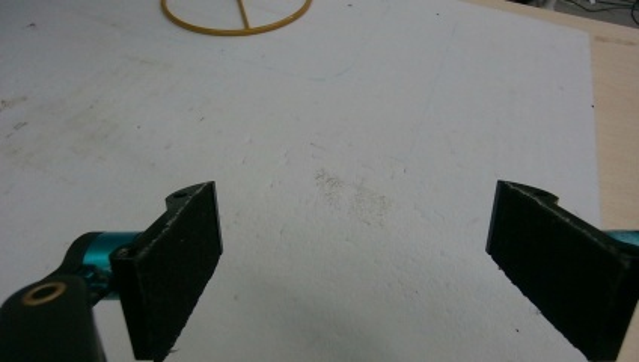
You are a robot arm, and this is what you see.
[request] Farther one, point (508, 216) or point (91, 154)?
[reply] point (91, 154)
[request] How much farther into the scene does point (495, 128) lie than point (299, 319) in centimetres? Number only.
[reply] 8.1
[request] Give me the range from the camera to point (354, 166). Use centimetres. Number only.
[reply] 21.6
[request] Is point (58, 47) nearer than 20 centimetres to the camera or not?
[reply] No
[request] In three-dimensional space, how far apart are point (495, 128) and point (91, 154) in centimetres? Number only.
[reply] 28.3
[request] Compute the depth of point (504, 260) in camera coordinates. Use centimetres. Number only.
[reply] 9.3
